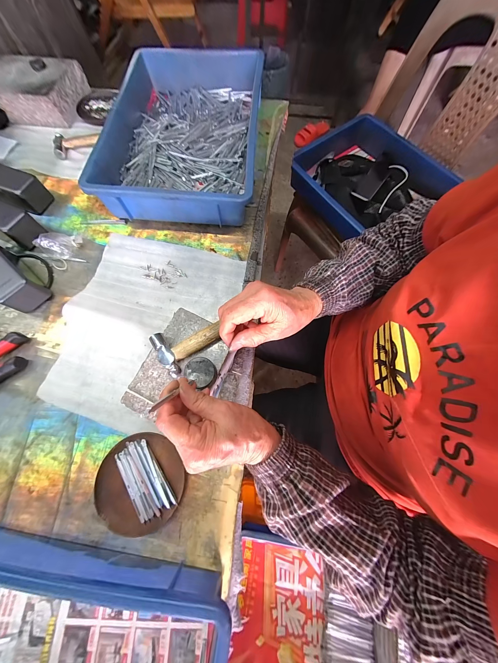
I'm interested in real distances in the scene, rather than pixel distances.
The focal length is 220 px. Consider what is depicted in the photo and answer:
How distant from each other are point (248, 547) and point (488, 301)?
2.112 feet

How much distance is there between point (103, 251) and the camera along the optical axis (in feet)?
1.362

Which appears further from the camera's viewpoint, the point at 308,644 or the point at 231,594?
the point at 308,644

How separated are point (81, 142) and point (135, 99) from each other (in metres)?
0.157

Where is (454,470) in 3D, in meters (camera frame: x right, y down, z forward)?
(0.164, 0.111, 0.175)

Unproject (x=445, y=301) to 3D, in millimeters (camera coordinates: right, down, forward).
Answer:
(173, -26, 192)

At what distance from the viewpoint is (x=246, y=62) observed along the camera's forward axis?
50.2cm

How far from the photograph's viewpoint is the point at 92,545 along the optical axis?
28.2cm

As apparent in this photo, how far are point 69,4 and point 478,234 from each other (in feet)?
6.732

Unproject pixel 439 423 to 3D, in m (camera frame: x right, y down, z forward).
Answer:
(0.163, 0.079, 0.187)

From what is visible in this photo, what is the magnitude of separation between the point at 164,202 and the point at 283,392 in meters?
0.430

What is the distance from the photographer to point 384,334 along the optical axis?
0.822 feet

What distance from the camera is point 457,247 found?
0.193 m

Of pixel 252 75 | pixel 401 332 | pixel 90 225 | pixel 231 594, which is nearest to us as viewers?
pixel 401 332

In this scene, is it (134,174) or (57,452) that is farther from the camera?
(134,174)

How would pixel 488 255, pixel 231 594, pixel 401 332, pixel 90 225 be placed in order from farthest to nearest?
pixel 90 225 > pixel 231 594 > pixel 401 332 > pixel 488 255

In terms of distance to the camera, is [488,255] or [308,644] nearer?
[488,255]

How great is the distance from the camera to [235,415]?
212mm

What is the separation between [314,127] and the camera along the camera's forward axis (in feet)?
4.469

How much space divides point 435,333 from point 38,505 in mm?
522

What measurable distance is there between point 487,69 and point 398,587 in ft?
2.949

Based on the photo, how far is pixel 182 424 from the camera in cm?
19.6

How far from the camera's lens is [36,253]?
1.361ft
